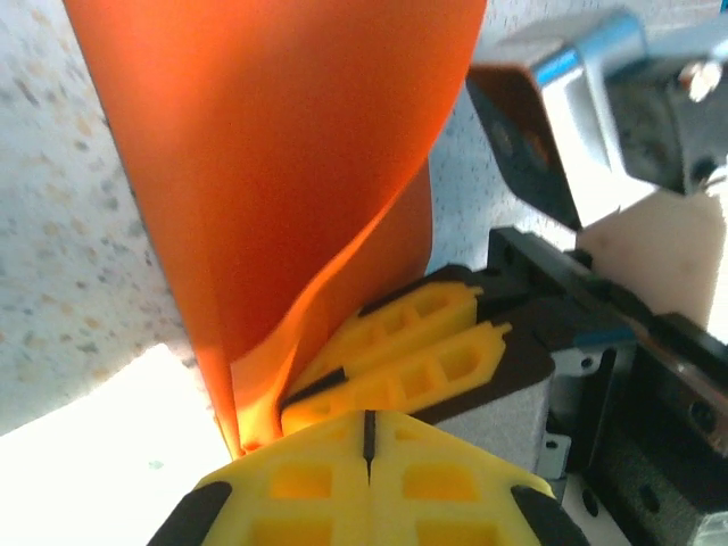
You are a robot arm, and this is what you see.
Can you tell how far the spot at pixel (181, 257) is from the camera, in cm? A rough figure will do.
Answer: about 10cm
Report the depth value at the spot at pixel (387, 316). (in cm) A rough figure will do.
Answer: about 14cm
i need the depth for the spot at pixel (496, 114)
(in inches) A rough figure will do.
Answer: about 4in
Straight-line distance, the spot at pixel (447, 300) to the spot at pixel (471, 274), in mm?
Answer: about 15mm
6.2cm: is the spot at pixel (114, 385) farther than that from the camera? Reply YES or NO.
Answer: YES
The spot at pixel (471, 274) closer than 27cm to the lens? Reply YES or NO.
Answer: YES
